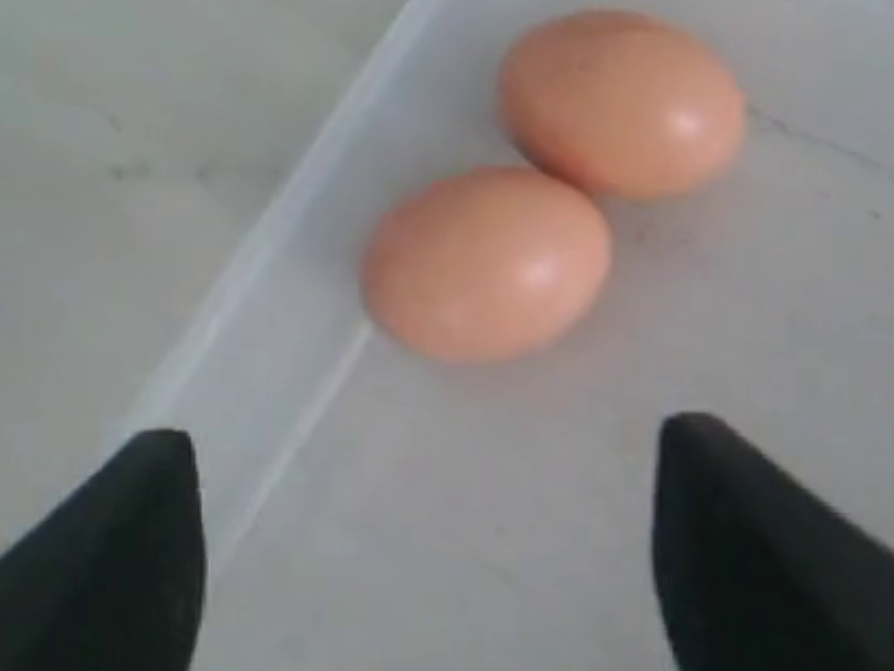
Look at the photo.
the brown egg seen at 484,266 offset from fingertips along pointing direction ... 4.3 inches
the brown egg seen at 484,266 side-to-side offset from the gripper axis ... Right 0.6 inches
